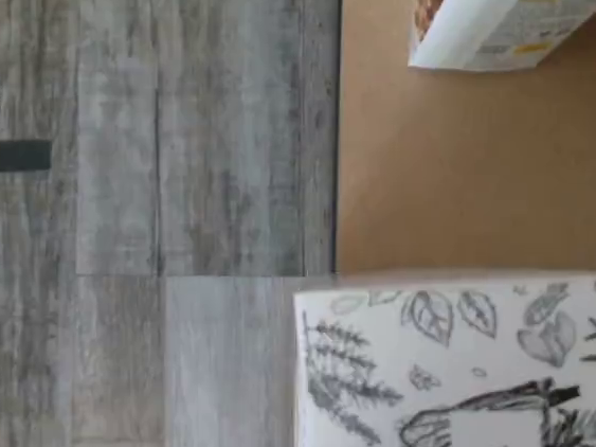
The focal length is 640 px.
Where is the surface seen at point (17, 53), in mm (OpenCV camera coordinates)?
(-168, -101, 386)

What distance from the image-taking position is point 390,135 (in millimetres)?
301

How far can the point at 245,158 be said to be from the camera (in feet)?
1.240

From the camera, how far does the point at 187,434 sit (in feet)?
1.211

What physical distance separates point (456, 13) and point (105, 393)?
280mm

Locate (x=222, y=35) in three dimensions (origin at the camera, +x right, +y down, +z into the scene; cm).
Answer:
(-4.5, -11.1, 38.2)

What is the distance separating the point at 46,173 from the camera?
38.0 cm

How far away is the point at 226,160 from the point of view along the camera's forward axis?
378mm

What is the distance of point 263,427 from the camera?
1.210ft

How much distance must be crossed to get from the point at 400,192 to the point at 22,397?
0.251 metres

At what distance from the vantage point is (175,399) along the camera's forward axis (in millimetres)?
370

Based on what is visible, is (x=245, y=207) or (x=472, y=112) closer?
(x=472, y=112)

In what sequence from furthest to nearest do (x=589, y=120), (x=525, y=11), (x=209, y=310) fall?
(x=209, y=310) → (x=589, y=120) → (x=525, y=11)

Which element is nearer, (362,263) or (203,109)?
(362,263)

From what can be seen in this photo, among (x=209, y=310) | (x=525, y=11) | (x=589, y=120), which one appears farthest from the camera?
(x=209, y=310)

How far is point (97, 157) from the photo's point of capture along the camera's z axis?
38.0 centimetres

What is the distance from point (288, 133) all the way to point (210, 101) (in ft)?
0.165

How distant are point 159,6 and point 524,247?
249mm

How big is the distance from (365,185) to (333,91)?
0.099 m

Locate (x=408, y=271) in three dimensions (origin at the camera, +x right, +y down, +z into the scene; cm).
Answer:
(5.0, 2.2, 29.1)

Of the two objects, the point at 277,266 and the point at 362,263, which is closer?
the point at 362,263

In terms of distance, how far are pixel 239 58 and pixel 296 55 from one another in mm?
34

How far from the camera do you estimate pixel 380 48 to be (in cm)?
30.4
